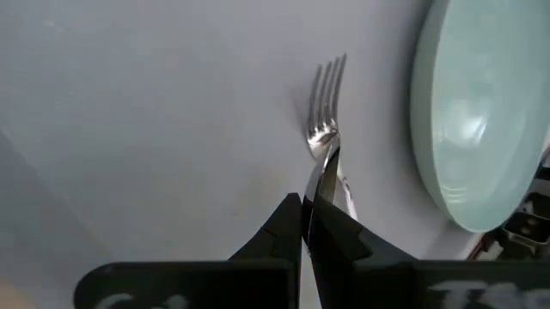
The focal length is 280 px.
Measure how far pixel 392,167 and pixel 504,236 are from each other.
(1) 3.2 in
(2) 15.3 in
(3) 9.1 in
(4) 5.4 in
3
What distance is pixel 392,167 from the camera at?
(1) 6.3 in
(2) 4.4 in
(3) 8.9 in
(4) 12.7 in
3
Need depth of pixel 161,29 from the camera.
(1) 3.4 in
(2) 4.8 in
2
How distant is pixel 90,211 from pixel 22,263?
(1) 0.6 in
(2) 1.1 in
(3) 1.8 in
2
Tell me: pixel 22,263 or pixel 284,173, which is nearer the camera?
(1) pixel 284,173
(2) pixel 22,263
2
what is distance of pixel 504,236 to the camera
(1) 21.6 in
(2) 13.2 in
2
Find the distance between pixel 257,217 and the camera.
(1) 3.8 in
(2) 6.4 in
(3) 2.3 in
(4) 10.8 in
2
What's the z-distance of pixel 90,211 from the camera?
(1) 4.6 in
(2) 7.1 in
(3) 16.9 in
(4) 10.9 in
1
